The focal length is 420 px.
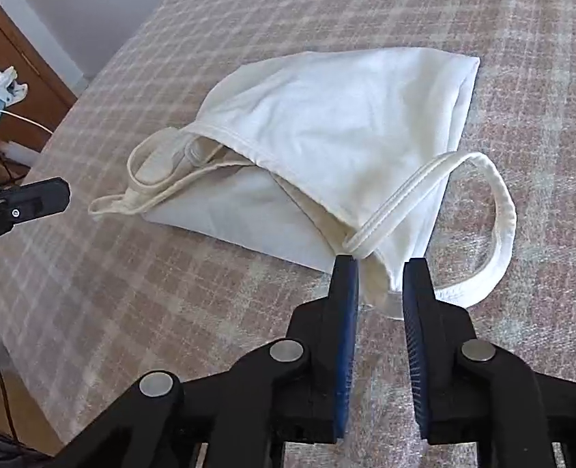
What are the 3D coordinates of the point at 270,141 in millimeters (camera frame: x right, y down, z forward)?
(-10, -48, 220)

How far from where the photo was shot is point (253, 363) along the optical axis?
0.08m

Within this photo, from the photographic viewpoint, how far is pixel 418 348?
0.269 ft

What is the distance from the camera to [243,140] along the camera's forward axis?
22.1 centimetres

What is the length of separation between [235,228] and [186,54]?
302 mm

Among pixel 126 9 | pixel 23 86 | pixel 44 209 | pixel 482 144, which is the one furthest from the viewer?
pixel 126 9

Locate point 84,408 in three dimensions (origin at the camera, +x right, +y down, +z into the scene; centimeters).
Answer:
(-14.5, 12.4, 25.2)

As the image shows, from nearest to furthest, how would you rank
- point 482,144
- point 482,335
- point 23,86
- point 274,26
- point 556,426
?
point 556,426 → point 482,335 → point 482,144 → point 274,26 → point 23,86

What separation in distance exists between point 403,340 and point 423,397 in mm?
111

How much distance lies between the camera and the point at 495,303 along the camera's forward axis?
0.16 m

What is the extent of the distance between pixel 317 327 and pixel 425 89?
17.9 cm

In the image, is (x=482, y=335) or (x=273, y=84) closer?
(x=482, y=335)

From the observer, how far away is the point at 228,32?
425mm

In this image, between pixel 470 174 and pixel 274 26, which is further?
pixel 274 26

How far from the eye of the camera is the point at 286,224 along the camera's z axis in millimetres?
220

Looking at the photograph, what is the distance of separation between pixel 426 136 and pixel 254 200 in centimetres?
9.8

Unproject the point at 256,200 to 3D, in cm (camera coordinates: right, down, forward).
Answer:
(-1.7, -1.8, 23.0)

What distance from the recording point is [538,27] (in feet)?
0.73

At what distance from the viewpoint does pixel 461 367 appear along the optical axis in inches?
2.83

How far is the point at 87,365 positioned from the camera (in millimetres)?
271

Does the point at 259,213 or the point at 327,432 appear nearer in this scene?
the point at 327,432

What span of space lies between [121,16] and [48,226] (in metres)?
0.99

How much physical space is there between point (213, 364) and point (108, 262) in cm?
14.4
